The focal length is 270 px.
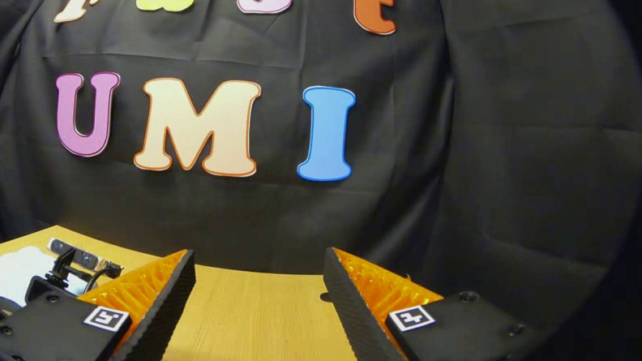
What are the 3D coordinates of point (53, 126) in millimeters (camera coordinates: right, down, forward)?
(-939, -178, 534)

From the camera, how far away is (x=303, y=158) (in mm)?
804

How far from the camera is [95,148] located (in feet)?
1.959

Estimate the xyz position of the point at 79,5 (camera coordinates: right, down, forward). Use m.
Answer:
(-0.966, -0.810, 0.456)

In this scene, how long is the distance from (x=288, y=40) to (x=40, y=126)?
3.370ft

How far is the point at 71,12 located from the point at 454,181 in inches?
69.62

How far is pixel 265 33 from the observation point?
741mm

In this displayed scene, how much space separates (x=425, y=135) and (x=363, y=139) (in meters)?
0.272

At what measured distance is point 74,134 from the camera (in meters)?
0.564

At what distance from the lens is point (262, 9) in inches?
28.66

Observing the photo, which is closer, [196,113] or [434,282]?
[196,113]

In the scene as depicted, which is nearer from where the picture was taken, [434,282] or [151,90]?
[151,90]

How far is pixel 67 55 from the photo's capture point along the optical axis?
498 millimetres

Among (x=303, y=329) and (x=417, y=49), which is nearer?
(x=303, y=329)

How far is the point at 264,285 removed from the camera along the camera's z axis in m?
0.721

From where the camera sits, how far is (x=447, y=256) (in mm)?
876

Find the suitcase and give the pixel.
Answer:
(3, 274)

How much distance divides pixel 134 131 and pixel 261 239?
56.9 centimetres
